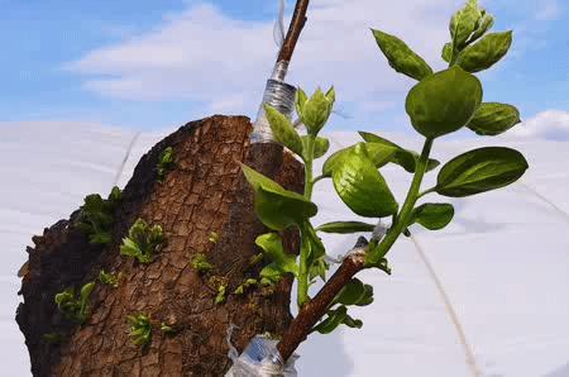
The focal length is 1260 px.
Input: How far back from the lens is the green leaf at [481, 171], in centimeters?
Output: About 48.9cm.
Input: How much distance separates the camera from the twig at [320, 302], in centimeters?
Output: 50.4cm or so.
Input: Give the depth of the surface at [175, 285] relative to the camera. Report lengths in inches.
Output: Close to 27.8in.
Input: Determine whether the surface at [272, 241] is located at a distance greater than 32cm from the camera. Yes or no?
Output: Yes
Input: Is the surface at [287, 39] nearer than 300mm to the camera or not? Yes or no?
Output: No
